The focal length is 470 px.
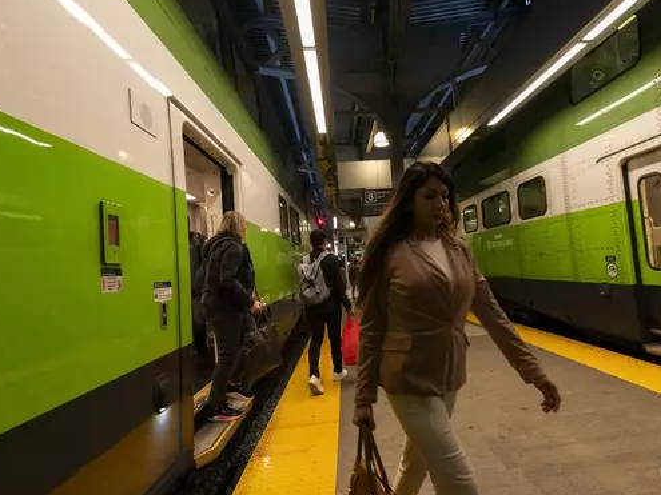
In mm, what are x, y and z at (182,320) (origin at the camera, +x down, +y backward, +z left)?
(421, -2800, 844)

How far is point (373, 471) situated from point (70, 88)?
182 cm

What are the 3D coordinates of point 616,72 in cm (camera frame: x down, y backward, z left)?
(-189, -489, -309)

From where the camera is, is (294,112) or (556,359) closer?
(556,359)

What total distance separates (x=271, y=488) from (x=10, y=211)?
7.08 ft

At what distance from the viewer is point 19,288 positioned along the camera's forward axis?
5.03ft

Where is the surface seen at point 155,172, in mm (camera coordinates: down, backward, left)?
(-397, -2591, 920)

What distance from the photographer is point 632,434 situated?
3134 millimetres

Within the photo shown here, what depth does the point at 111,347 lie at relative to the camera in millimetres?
2039

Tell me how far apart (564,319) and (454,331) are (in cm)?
532

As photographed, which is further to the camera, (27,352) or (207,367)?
(207,367)

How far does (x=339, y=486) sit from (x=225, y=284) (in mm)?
1643

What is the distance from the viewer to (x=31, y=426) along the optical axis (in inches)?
62.0

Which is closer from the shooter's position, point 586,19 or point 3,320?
point 3,320

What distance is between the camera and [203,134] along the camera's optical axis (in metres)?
3.42

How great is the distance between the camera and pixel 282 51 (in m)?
6.54

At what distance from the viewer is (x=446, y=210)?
1888 millimetres

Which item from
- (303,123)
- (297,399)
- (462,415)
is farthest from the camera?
(303,123)

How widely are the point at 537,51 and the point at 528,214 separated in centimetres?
242

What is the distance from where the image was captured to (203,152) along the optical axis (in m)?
3.95

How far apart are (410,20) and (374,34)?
2.27 feet

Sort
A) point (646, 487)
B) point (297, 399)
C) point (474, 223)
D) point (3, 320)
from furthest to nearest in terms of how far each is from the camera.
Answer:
1. point (474, 223)
2. point (297, 399)
3. point (646, 487)
4. point (3, 320)

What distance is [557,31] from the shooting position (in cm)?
506
